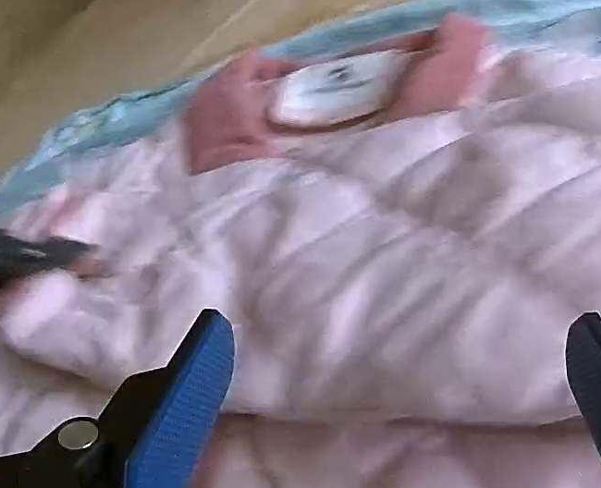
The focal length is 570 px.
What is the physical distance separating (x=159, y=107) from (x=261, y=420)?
386 mm

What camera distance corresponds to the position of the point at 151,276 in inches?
11.74

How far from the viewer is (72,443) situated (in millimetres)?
79

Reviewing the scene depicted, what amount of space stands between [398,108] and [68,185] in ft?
1.08

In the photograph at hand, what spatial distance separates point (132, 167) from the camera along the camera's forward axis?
18.07 inches

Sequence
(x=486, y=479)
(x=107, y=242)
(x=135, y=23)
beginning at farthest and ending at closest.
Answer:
(x=135, y=23) > (x=107, y=242) > (x=486, y=479)

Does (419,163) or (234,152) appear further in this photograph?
(234,152)

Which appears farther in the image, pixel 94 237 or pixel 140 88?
pixel 140 88

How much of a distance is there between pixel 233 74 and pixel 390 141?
209 mm

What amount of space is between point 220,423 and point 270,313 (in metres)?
0.06

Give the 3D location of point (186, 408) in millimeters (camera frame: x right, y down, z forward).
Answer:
(-21, 29, 96)

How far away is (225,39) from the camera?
2.227 feet

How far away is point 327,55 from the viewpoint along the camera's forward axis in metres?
0.46

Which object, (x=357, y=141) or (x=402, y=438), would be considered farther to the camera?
(x=357, y=141)

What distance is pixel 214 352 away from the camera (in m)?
0.11

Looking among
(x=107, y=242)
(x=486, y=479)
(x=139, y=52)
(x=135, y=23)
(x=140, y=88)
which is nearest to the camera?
(x=486, y=479)

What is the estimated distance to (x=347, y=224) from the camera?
257mm

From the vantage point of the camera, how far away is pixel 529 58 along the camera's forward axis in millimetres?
321

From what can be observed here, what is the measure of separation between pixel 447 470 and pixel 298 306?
0.09m

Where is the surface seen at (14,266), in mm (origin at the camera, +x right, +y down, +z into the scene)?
(-166, 17, 297)

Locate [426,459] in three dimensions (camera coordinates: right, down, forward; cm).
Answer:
(4.4, 8.2, 19.8)

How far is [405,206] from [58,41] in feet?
4.26

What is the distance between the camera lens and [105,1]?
1.32 metres
